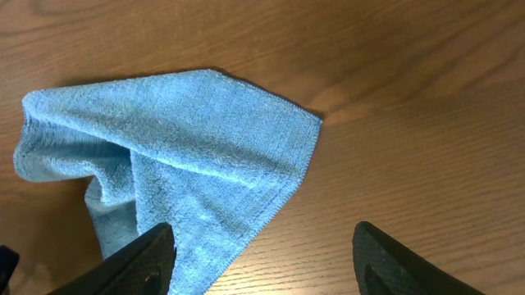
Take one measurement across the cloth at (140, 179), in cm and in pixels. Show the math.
True size ≈ 22.3 cm
Endpoints: (101, 250), (200, 71)
Size in pixels = √((200 - 101)² + (250 - 71)²) = 205 px
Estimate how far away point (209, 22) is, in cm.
28.5
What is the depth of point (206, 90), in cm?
27.6
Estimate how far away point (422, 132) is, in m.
0.231
